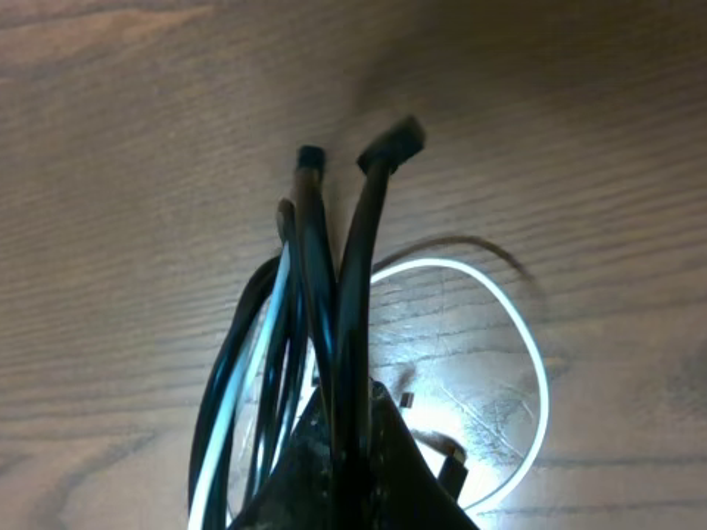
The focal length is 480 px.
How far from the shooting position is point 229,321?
0.221 m

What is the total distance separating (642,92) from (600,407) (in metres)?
0.130

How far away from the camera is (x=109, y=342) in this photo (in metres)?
0.230

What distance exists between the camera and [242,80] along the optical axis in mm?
200

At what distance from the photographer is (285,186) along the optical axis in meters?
0.207

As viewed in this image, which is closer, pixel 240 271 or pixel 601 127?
pixel 601 127

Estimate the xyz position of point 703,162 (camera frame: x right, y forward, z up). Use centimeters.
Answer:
(13.5, 18.8, 4.0)

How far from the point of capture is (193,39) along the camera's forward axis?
0.655 ft

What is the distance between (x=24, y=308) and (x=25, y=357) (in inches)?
1.02

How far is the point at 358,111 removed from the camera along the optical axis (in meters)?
0.198

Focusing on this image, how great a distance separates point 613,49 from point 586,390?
139mm

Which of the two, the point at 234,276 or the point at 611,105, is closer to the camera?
the point at 611,105

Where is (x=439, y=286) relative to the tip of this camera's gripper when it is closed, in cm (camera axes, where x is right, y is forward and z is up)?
(4.0, 11.3, 2.5)

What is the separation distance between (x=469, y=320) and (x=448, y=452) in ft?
0.210

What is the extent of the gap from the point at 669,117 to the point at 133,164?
8.78 inches

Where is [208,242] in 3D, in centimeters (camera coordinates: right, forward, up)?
(-6.6, 21.5, 1.0)

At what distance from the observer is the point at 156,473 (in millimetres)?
241

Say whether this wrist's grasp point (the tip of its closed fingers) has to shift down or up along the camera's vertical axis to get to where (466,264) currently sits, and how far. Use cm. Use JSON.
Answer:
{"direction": "up", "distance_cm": 3.5}

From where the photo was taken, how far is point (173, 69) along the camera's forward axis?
20.3 cm

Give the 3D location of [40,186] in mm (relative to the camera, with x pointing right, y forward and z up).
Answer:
(-148, 219, 37)

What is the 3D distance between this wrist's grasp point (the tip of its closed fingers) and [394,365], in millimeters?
124

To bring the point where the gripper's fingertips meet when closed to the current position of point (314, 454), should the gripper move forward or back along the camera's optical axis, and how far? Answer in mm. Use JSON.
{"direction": "back", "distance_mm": 27}

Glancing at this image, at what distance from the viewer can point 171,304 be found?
0.731ft

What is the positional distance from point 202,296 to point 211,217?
0.037 meters

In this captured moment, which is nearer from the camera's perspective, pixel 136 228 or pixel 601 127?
pixel 601 127
